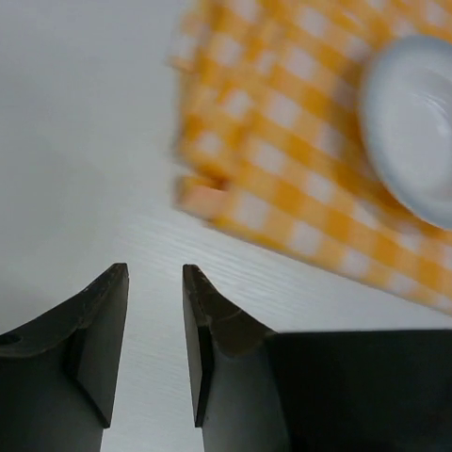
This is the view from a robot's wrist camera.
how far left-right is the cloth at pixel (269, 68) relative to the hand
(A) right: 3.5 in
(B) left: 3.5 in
(A) right: 3.5 in
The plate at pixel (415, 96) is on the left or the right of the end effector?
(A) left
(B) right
(B) right
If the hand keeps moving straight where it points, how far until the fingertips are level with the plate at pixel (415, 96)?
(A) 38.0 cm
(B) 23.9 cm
(B) 23.9 cm
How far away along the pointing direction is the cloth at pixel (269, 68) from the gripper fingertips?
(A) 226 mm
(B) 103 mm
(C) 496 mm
(A) 226 mm
